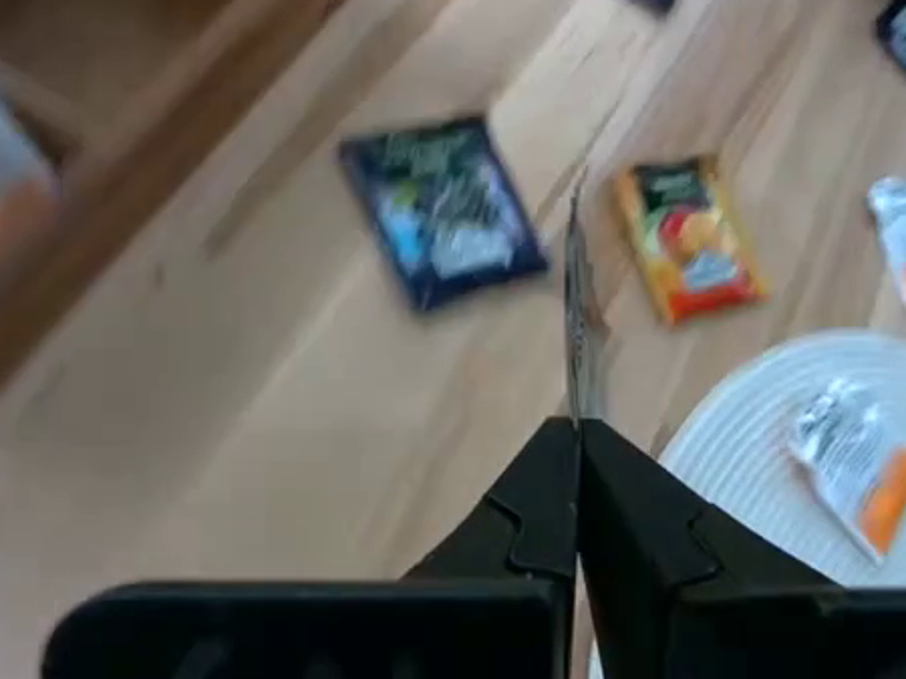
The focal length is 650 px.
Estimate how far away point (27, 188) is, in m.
0.172
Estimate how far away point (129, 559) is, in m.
0.191
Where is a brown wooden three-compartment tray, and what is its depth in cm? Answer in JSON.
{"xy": [129, 59], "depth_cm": 22.3}
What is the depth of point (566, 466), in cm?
8.5
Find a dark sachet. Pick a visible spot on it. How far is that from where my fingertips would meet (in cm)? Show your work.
Where the fingertips would meet: pixel (586, 454), depth ≈ 11.0 cm
Dark sachet: pixel (425, 172), depth ≈ 26.0 cm
Forward = object depth - fingertip depth = 26.0 - 11.0 = 15.0 cm
Right of the fingertips ≈ -5.0 cm
Down from the fingertips ≈ -8.6 cm
Total distance = √(forward² + right² + down²) = √(15.0² + (-5.0)² + (-8.6)²) = 18.0 cm
